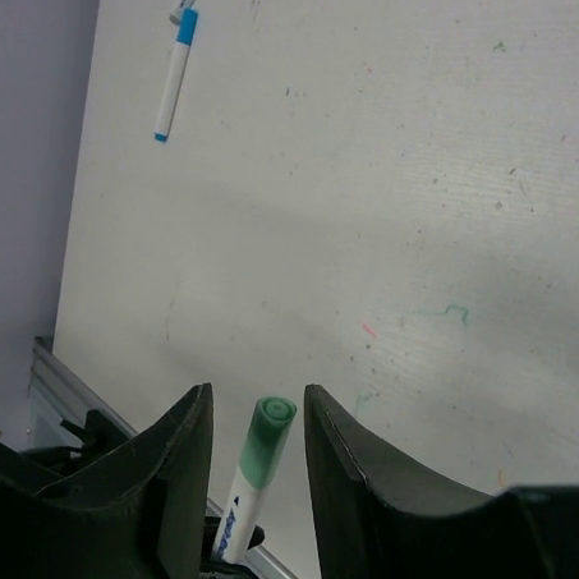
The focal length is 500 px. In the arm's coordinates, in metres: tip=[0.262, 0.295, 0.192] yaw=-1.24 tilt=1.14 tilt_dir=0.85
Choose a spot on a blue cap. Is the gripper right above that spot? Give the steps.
Blue cap: pixel (191, 15)
Spot straight below the gripper: (499, 351)
Gap right in the picture ≈ -0.267 m
Gap up in the picture ≈ 0.302 m
Picture right, in the arm's axes = (cos(yaw), sin(yaw)) = (cos(-1.24), sin(-1.24)) = (0.325, -0.946)
Picture up, in the arm's axes = (-sin(yaw), cos(yaw)) = (0.946, 0.325)
Move = gap right × picture right + gap up × picture up = -0.267 × (0.325, -0.946) + 0.302 × (0.946, 0.325) = (0.199, 0.351) m
Target = tip + move = (0.262, 0.295) + (0.199, 0.351) = (0.461, 0.646) m
Distance to move = √(0.199² + 0.351²) = 0.403 m
Lined up (within 0.02 m)? 0.403 ≥ 0.02, so no
